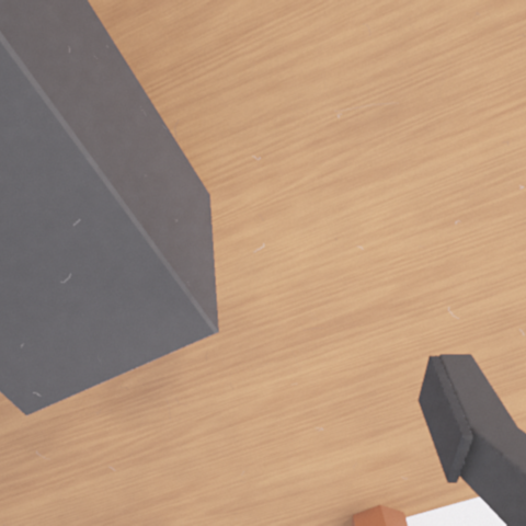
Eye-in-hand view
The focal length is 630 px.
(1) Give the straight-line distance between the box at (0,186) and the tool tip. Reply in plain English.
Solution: It measures 2.0 inches.
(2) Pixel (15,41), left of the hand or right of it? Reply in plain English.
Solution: Easy: left.
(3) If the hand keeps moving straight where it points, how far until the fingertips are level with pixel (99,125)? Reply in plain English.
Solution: Close to 1.3 inches.
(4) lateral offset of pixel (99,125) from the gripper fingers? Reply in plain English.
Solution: Just about 0.6 inches to the left.
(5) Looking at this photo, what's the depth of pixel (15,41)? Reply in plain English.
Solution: 4.4 inches, roughly.
